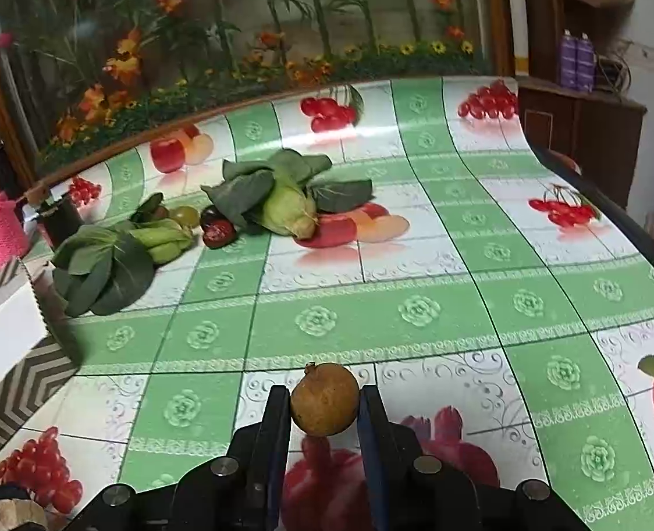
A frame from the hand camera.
Prompt: Compute the norm of the vector from the tablecloth near (431, 313) to pixel (245, 307).
Response: About 11.3 centimeters, straight-line.

Prompt: Compute the norm of the vector from pixel (555, 292) to pixel (206, 426).
Response: About 21.4 centimeters, straight-line.

Prompt: Compute the norm of the vector from pixel (277, 434) to pixel (582, 492).
Response: About 12.8 centimeters, straight-line.

Prompt: Compute the norm of the vector from pixel (491, 285) to pixel (270, 162).
Response: About 20.6 centimeters, straight-line.

Prompt: how about the tablecloth near (431, 313), is it farther than 10 centimeters from the camera
Response: yes

Prompt: Which is further into the scene, pixel (555, 292) or pixel (270, 162)?
Response: pixel (270, 162)

Prompt: Which is farther from the spot the photo was taken from, pixel (491, 285) or pixel (277, 434)?
Response: The farther one is pixel (491, 285).

Prompt: What distance separates pixel (206, 426) from the camera?
Response: Pixel (206, 426) sits about 15.3 centimeters away.

